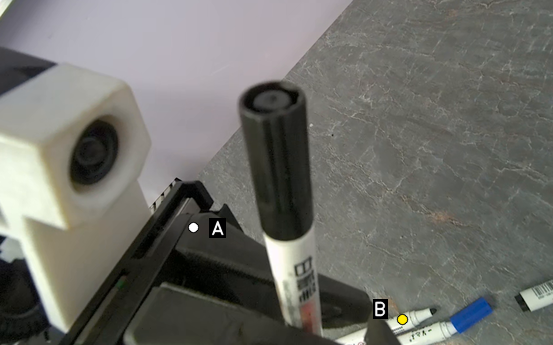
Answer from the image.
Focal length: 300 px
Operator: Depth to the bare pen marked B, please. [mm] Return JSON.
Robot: {"result_mm": 283}
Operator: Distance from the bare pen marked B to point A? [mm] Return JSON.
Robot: {"result_mm": 240}
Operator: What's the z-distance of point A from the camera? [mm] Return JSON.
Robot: {"result_mm": 136}
